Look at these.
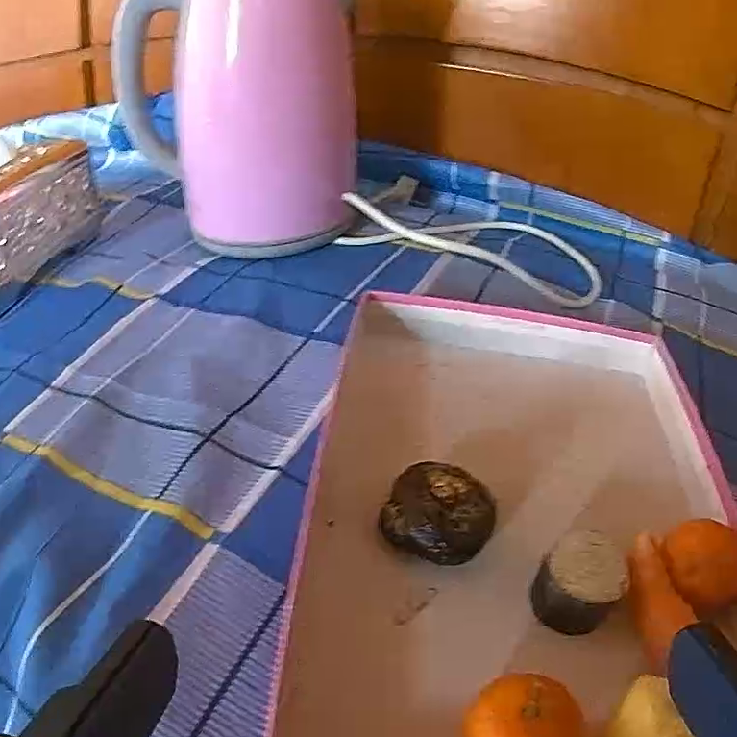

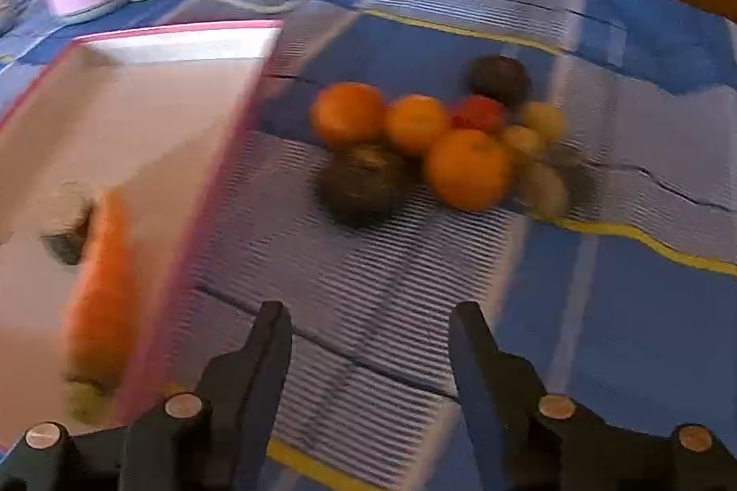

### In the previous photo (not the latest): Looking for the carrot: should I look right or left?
right

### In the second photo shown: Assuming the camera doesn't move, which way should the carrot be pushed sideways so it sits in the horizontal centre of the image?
right

